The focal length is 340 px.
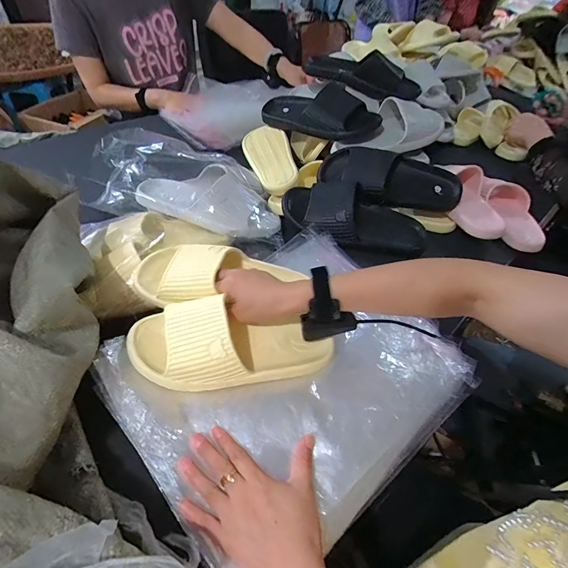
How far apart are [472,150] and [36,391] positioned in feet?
3.801

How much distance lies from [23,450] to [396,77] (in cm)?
92.1

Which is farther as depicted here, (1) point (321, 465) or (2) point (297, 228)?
(2) point (297, 228)

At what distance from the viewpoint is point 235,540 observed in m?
0.313

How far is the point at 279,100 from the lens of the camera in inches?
33.39

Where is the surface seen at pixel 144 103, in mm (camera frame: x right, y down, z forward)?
(-428, -556, 1050)

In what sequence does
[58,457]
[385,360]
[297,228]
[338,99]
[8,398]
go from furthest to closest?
[338,99]
[297,228]
[385,360]
[58,457]
[8,398]

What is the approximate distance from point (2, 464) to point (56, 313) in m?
0.140

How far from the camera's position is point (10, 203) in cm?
47.6

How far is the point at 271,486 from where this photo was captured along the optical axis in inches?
13.31

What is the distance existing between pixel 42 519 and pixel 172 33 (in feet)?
4.265

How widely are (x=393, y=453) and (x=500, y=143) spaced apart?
99.9 centimetres

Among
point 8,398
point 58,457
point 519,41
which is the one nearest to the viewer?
point 8,398

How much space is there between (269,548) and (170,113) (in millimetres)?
1064

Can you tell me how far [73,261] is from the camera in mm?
419

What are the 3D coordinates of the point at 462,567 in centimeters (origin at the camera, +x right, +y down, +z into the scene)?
(17.9, 28.4, 34.3)

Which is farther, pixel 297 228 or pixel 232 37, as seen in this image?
pixel 232 37

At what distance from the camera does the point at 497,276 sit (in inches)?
13.33

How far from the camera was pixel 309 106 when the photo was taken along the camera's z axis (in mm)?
770

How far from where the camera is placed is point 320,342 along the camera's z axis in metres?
0.451

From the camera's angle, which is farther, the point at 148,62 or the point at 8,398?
the point at 148,62

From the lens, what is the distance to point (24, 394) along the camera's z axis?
1.015 feet

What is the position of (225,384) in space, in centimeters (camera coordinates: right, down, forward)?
(-6.9, 11.9, 40.2)
